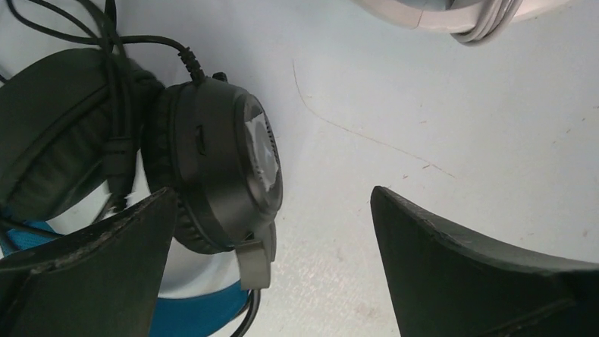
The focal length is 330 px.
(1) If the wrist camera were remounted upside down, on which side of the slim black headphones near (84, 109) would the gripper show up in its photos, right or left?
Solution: left
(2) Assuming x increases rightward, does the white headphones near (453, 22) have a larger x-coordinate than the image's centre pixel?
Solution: yes
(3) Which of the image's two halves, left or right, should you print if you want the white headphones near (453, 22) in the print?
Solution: right
